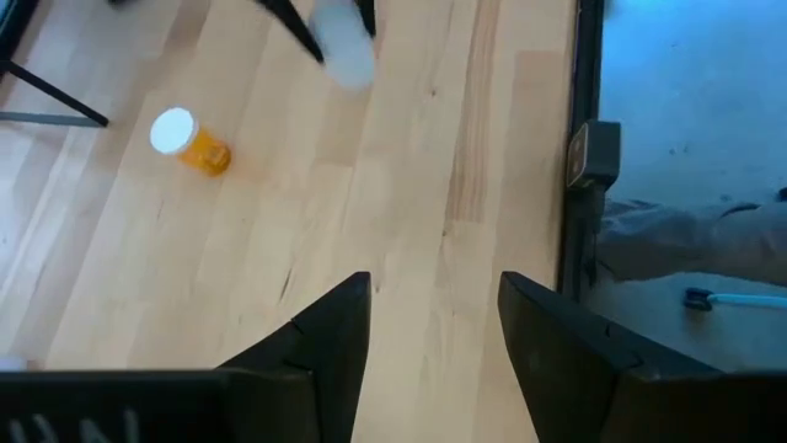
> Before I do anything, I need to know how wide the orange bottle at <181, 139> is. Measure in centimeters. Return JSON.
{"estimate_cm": 4.0}
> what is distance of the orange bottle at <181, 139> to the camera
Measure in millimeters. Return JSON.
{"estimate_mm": 362}
